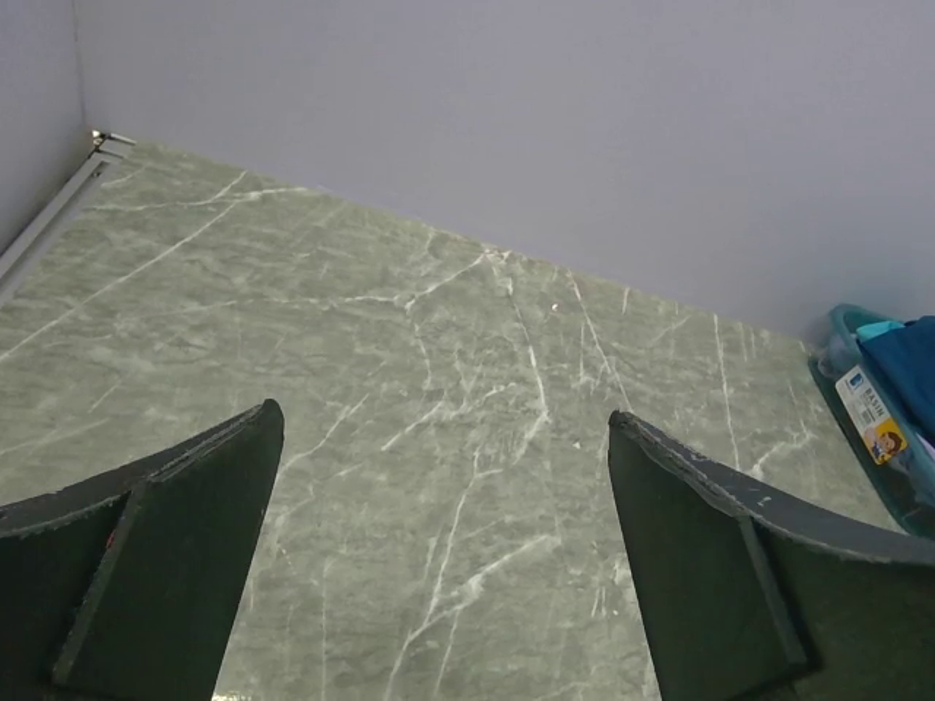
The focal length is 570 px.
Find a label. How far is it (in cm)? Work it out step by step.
Position in the image: (877, 424)
Edge pixels: (847, 372), (893, 457)
Size in pixels = √((893 − 847)² + (457 − 372)²) = 97 px
Actual size ≈ 12.2 cm
Depth = focal length × actual size ÷ size in pixels = 570 × 12.2 ÷ 97 = 71.7 cm
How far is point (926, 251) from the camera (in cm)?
75.5
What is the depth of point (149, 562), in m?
0.09
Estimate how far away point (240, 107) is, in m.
0.61
